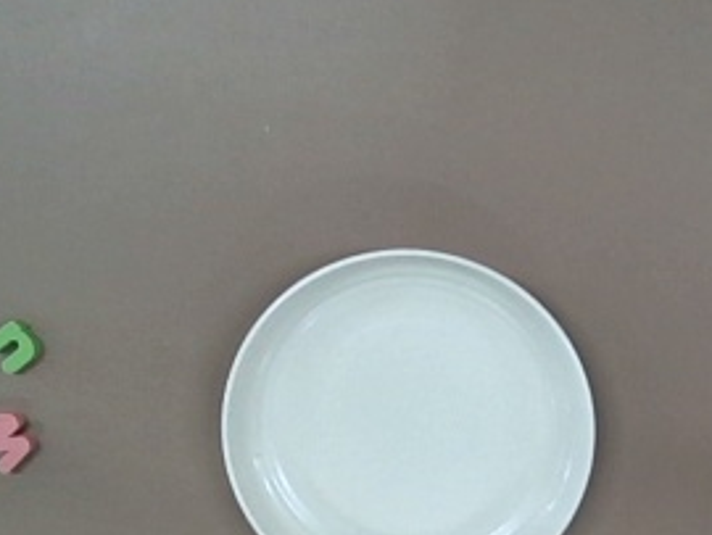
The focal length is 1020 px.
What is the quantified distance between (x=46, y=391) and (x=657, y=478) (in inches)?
13.64

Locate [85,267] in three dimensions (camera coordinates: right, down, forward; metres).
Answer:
(-0.146, 0.002, 0.585)

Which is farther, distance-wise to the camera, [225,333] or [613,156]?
[225,333]

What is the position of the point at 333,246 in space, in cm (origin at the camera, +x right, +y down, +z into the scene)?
(-1.1, -1.0, 56.3)

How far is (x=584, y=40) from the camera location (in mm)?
534

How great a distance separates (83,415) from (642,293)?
0.32 metres

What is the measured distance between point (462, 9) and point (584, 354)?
193 millimetres

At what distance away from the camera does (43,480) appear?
600 mm

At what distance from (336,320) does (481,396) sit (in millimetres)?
89

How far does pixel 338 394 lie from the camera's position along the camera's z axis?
0.57m

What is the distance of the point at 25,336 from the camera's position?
1.927 feet

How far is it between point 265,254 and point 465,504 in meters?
0.18

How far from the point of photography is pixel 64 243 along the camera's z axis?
1.920 feet

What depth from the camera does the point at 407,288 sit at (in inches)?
21.62

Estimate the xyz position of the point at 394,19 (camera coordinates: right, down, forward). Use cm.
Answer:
(2.1, -12.8, 54.8)

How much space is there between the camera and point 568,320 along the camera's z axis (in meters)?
0.55

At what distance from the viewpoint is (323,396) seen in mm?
567

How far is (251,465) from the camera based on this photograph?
0.57 metres

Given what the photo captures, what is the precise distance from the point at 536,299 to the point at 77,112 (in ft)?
0.87

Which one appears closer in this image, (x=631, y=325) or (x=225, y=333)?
(x=631, y=325)
